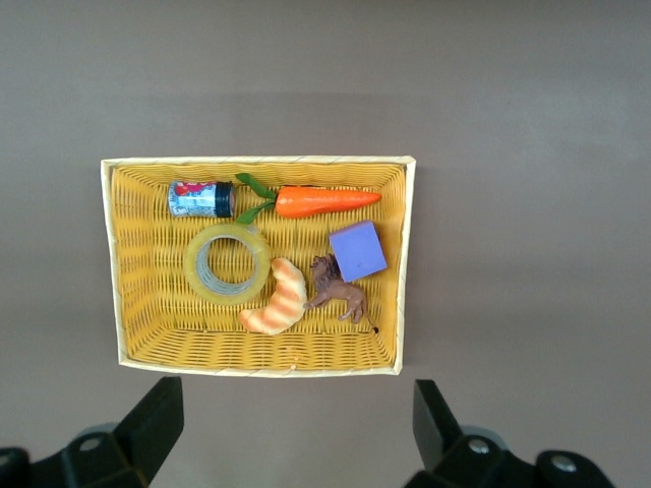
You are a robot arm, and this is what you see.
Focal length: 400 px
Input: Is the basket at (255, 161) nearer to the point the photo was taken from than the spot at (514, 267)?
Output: yep
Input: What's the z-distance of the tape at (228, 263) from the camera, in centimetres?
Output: 56.8cm
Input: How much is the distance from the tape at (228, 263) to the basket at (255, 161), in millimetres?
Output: 165mm
